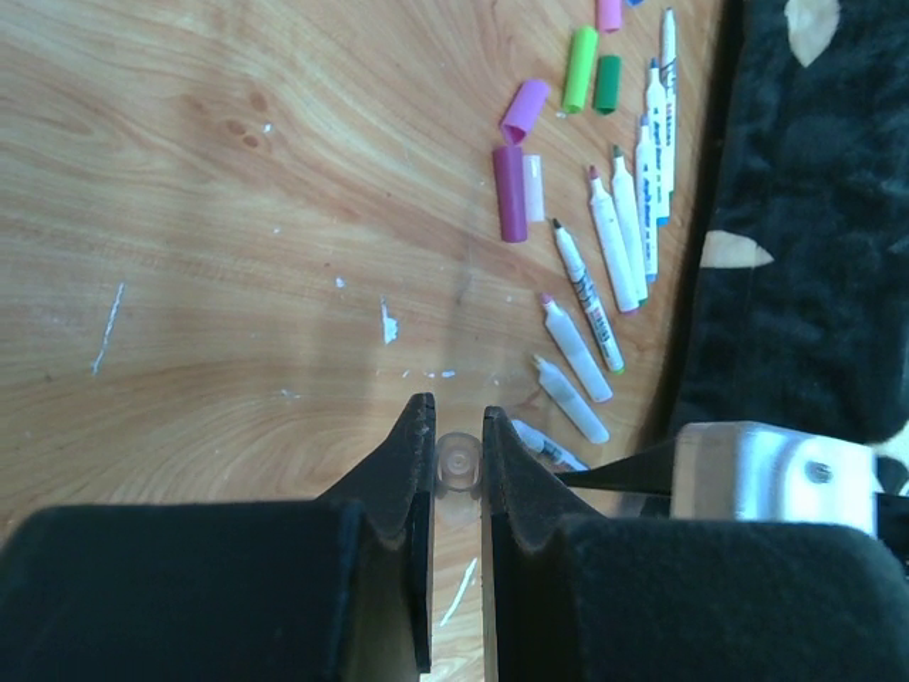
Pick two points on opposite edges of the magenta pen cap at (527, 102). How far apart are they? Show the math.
True span ≈ 3.2 cm
Edge pixels: (506, 143), (539, 81)
Apparent span = √((539 − 506)² + (143 − 81)²) = 70 px
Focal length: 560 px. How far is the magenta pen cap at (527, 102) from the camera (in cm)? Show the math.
Depth = focal length × true span ÷ apparent span = 560 × 3.2 ÷ 70 = 25.6 cm
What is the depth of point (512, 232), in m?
0.251
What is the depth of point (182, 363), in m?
0.145
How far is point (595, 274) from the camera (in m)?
0.344
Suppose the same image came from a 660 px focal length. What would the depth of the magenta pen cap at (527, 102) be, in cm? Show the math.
Depth = focal length × true span ÷ apparent span = 660 × 3.2 ÷ 70 = 30.2 cm
